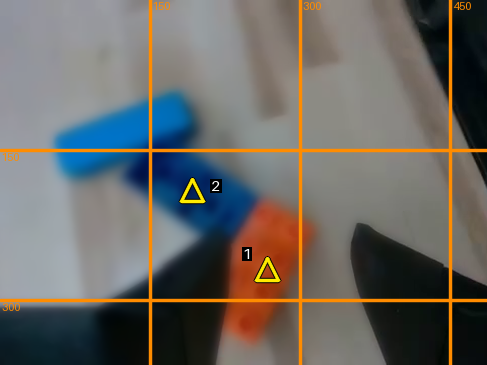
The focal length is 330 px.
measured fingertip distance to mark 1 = 5.0 cm
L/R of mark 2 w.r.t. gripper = left
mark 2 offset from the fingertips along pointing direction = 5.8 cm
